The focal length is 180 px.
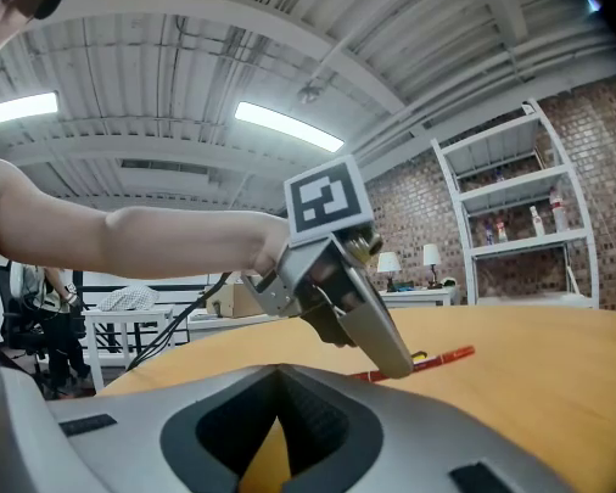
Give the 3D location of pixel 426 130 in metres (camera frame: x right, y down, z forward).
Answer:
(1.506, -1.465, 1.988)

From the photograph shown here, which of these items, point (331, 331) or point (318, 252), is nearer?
point (318, 252)

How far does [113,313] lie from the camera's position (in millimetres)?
716

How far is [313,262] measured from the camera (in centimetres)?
13.5

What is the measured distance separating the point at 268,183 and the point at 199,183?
1310 mm

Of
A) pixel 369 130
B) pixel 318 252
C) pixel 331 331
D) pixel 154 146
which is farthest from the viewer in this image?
pixel 369 130

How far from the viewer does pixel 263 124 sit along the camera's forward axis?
155.5 centimetres

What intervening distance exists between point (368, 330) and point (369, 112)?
2.793 m

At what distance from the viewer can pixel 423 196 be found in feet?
6.856

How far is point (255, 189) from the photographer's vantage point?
11.031 ft

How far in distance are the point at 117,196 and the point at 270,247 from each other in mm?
4578

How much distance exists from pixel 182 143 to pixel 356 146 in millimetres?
2338

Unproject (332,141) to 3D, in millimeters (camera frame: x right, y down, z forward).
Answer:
(288, -1136, 1903)

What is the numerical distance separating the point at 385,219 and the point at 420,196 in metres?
0.553

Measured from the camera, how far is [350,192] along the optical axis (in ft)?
0.449

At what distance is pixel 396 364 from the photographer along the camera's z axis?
12.6 centimetres

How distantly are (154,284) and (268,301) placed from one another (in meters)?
3.340

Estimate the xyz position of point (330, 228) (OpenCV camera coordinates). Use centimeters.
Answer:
(1.6, -1.3, 13.5)

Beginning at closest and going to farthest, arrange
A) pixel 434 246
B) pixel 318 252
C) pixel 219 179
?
pixel 318 252 → pixel 434 246 → pixel 219 179

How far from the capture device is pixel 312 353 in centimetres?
30.6

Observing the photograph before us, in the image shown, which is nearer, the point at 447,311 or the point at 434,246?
the point at 447,311

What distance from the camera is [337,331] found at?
7.27 inches

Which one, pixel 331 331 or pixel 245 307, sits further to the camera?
pixel 245 307
